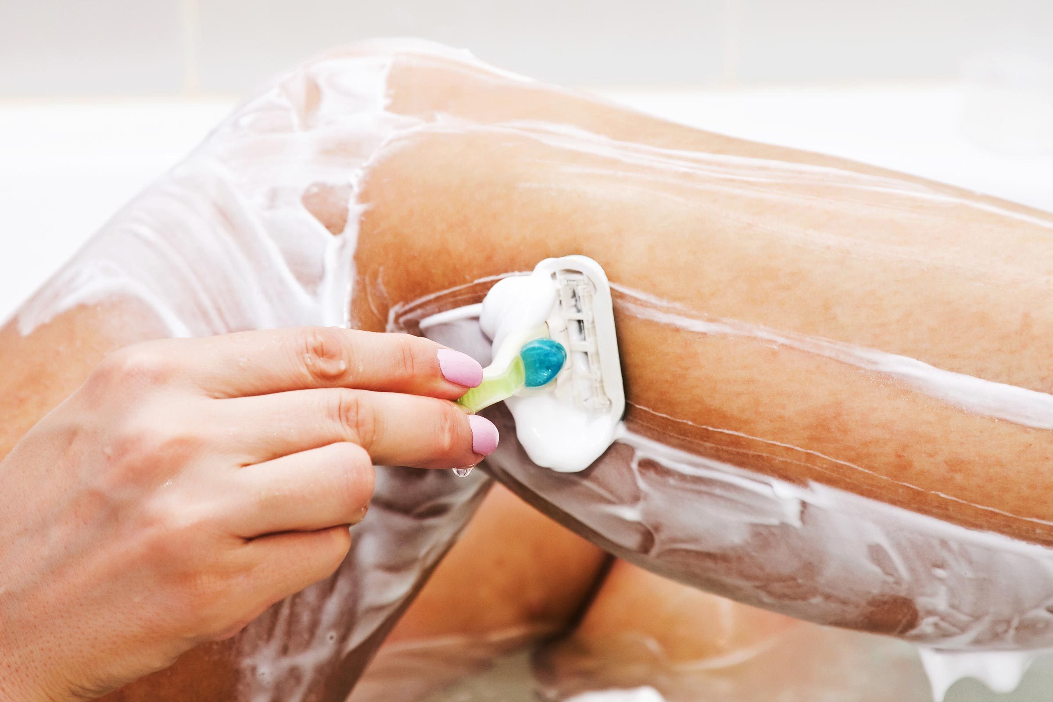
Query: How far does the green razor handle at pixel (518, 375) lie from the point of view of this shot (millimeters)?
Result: Roughly 293 millimeters from the viewpoint.
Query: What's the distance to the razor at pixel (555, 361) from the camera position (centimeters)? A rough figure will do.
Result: 29 centimeters.
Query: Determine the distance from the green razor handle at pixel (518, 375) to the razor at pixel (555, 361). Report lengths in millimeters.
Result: It's about 9 millimeters.
